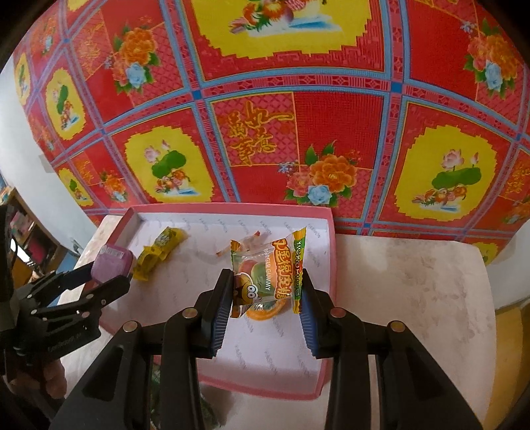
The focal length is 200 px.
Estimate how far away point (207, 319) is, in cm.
7.3
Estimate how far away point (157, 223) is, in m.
0.267
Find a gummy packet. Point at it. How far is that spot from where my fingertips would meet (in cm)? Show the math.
Where the fingertips would meet: at (267, 277), depth ~ 12.9 cm
Gummy packet: at (267, 272), depth ~ 11.0 cm
Forward = object depth - fingertip depth = 11.0 - 12.9 = -1.9 cm
Right of the fingertips ~ 0.0 cm
Down from the fingertips ~ -0.9 cm
Distance = sqrt(forward**2 + right**2 + down**2) = sqrt((-1.9)**2 + 0.0**2 + (-0.9)**2) = 2.1 cm
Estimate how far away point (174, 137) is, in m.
0.169
